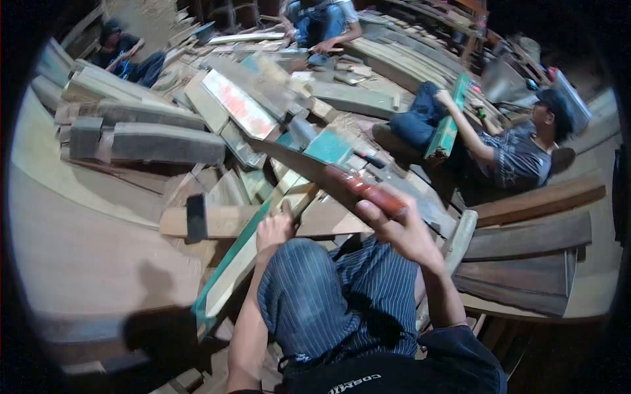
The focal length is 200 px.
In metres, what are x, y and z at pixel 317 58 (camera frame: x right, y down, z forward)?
(-0.019, -0.897, 1.105)

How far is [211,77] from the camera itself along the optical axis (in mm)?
872

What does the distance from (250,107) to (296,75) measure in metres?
0.529

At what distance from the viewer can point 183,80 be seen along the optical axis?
1.049m

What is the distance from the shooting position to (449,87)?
40.18 inches

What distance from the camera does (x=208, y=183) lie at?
780mm

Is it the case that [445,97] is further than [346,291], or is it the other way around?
[445,97]

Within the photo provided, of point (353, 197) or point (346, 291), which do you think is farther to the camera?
point (346, 291)

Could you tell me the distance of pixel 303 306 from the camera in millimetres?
281

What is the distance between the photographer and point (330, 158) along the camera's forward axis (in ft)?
1.736

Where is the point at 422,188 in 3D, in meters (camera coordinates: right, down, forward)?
(0.460, -0.029, 0.829)

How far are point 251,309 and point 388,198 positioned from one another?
310 millimetres

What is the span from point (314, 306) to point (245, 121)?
648mm

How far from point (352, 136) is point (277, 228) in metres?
0.668

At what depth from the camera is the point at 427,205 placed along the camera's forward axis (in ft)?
2.611

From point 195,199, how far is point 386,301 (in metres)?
0.708

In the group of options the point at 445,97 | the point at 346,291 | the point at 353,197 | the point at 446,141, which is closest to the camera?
the point at 353,197

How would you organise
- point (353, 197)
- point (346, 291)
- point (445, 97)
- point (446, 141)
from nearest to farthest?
point (353, 197), point (346, 291), point (446, 141), point (445, 97)

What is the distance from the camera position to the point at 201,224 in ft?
2.115

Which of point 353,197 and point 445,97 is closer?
point 353,197

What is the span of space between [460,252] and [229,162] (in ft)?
3.222

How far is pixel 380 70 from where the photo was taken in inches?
45.94

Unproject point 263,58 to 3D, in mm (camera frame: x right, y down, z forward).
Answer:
(-337, -818, 973)
